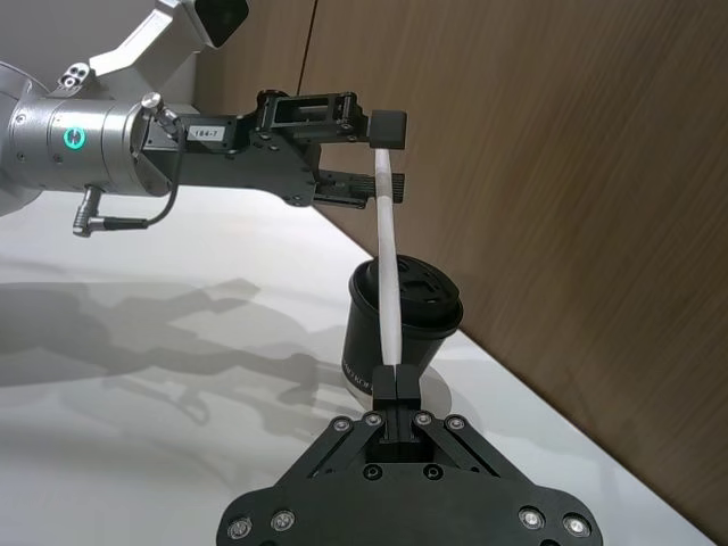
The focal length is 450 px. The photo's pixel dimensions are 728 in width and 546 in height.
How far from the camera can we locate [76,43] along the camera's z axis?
2.463 feet

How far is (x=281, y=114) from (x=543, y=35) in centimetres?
28.0

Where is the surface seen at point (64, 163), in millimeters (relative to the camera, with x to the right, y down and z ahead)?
(-175, -64, 256)

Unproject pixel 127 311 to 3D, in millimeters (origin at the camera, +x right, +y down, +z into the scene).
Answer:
(-209, 33, 389)

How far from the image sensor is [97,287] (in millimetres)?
404

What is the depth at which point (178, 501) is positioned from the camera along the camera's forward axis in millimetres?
266

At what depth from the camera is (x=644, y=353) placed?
14.29 inches

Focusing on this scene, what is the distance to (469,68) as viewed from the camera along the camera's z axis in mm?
439

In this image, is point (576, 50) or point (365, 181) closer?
point (365, 181)

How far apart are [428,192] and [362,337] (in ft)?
0.755

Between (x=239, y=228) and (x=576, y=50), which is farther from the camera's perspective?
(x=239, y=228)

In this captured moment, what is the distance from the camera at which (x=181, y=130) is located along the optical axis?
0.802 feet

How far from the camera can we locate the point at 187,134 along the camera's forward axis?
0.248 metres

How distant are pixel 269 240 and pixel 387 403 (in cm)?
42.0

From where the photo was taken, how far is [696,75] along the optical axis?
1.012 ft

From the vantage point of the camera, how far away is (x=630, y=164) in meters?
0.347

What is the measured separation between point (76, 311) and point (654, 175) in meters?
0.477

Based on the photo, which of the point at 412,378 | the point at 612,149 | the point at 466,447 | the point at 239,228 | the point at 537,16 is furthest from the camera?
the point at 239,228

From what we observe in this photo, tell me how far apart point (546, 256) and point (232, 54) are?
0.646 metres

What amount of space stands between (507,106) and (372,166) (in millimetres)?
195

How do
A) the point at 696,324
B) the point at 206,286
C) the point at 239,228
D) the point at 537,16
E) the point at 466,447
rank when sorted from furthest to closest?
the point at 239,228
the point at 206,286
the point at 537,16
the point at 696,324
the point at 466,447

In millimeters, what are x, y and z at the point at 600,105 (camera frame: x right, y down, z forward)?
(188, -136, 357)

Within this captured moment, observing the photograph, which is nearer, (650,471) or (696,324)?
(696,324)
